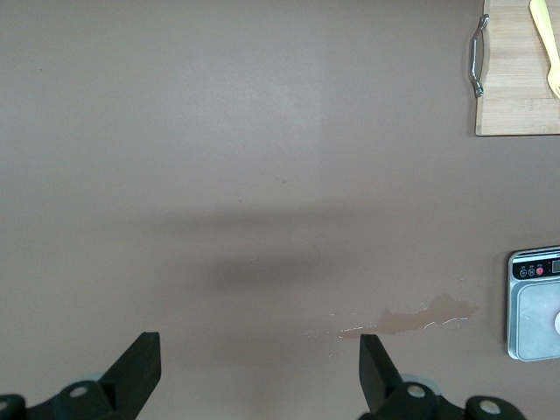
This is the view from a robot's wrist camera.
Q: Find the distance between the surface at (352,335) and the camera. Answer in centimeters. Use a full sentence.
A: The surface at (352,335) appears at a camera distance of 60.0 centimeters.
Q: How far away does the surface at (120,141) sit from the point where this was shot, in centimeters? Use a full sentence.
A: The surface at (120,141) has a depth from the camera of 51.4 centimeters.
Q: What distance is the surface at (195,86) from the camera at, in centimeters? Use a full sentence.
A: The range from the camera to the surface at (195,86) is 50.5 centimeters.
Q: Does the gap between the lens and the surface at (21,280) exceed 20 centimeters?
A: yes
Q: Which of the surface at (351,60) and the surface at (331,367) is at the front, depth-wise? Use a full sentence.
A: In the comparison between the surface at (351,60) and the surface at (331,367), the closer to the camera is the surface at (351,60).
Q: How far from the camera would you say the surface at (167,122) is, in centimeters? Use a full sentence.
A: The photo places the surface at (167,122) at a depth of 51.3 centimeters.
